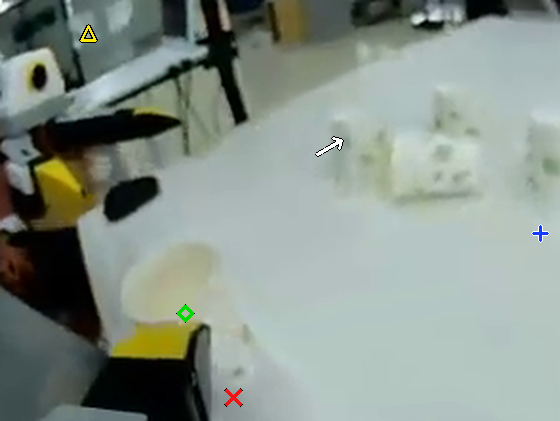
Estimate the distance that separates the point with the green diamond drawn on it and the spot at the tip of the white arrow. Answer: 0.244 m
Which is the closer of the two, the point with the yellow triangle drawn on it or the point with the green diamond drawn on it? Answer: the point with the green diamond drawn on it
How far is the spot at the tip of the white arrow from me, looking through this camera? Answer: 0.398 m
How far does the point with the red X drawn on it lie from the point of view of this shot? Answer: 0.265 m
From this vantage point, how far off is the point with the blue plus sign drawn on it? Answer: 0.283 m
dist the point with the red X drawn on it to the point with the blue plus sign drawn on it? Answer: 0.273 m
